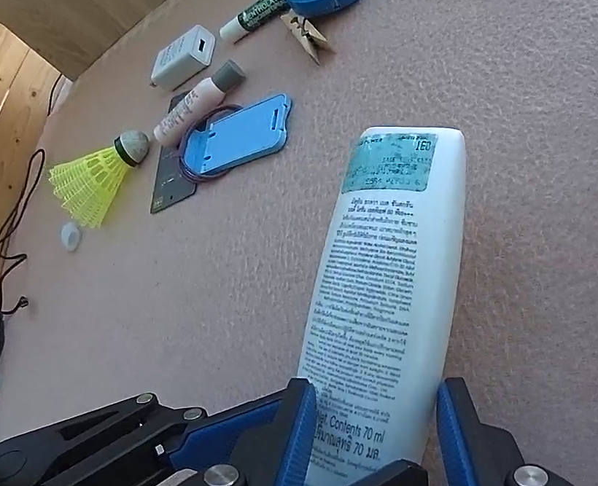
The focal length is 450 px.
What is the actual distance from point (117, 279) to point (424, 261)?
0.268m

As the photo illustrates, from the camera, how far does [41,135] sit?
25.90 inches

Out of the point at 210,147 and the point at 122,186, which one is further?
the point at 122,186

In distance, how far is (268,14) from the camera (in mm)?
286

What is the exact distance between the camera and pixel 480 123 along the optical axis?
167 mm

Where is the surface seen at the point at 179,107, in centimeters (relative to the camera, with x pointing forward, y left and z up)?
(29.1, 8.3, 9.2)

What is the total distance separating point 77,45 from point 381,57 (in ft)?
1.770

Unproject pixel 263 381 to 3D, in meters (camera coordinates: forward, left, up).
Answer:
(0.198, 0.017, -0.062)

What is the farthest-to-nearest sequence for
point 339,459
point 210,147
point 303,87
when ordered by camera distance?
point 210,147
point 303,87
point 339,459

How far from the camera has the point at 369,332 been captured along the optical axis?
4.26 inches

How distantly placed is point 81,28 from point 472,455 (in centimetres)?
66.1

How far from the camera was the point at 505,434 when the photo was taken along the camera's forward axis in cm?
8.4

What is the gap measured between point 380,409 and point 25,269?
21.46 inches

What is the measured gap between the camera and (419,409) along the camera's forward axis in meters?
0.103

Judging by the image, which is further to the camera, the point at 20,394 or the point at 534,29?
the point at 20,394

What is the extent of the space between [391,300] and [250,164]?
0.163 m

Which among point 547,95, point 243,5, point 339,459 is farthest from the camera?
point 243,5

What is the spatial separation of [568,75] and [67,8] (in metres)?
0.602

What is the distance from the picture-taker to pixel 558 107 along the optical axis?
5.80 inches

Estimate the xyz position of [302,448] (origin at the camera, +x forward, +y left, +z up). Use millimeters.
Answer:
(91, 0, -44)

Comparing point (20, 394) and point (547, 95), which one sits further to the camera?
point (20, 394)

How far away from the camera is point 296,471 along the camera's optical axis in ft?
0.276

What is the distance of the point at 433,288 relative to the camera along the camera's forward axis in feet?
0.344
